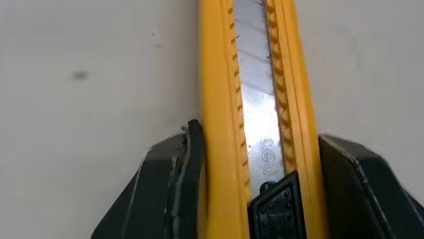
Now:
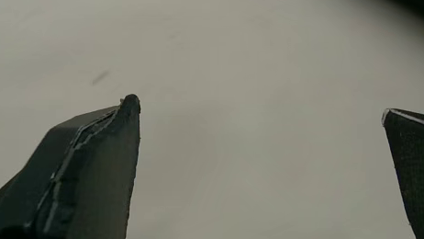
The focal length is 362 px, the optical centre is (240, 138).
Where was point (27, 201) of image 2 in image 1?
on the gripper
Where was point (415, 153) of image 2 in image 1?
on the gripper
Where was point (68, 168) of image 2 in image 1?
on the gripper
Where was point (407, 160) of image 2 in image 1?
on the gripper
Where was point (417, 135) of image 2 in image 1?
on the gripper
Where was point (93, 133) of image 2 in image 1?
on the gripper
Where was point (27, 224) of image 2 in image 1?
on the gripper
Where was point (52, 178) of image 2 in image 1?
on the gripper
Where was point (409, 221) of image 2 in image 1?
on the gripper
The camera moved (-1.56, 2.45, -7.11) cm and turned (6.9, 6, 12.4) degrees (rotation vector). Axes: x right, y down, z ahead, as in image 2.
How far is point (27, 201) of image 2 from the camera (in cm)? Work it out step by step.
Same point in image 1: it moves with the camera, so can't triangulate
Estimated depth ≈ 5.7 cm
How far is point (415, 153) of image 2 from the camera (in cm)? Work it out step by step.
Same point in image 1: it moves with the camera, so can't triangulate
Estimated depth ≈ 8.4 cm
